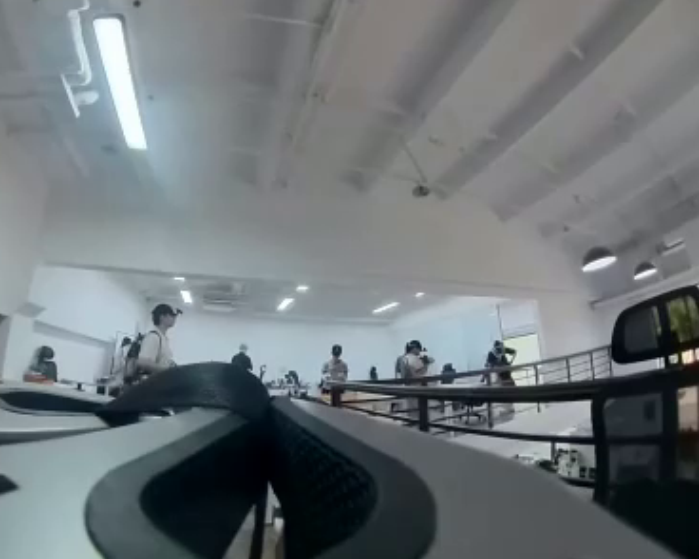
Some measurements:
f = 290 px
Operator: How far is it from the surface at (295, 6) over to the surface at (253, 299) in centimetres?
Robot: 452 cm.
Operator: How far into the scene is the strap at (177, 386), counting from the camera in centimetres?
Robot: 10 cm.
Operator: How far from the camera would you say the surface at (253, 299) is in centimetres?
Robot: 511 cm.
Operator: Where along the depth axis is the surface at (295, 6), counting from the camera in centimetres?
Robot: 159 cm.
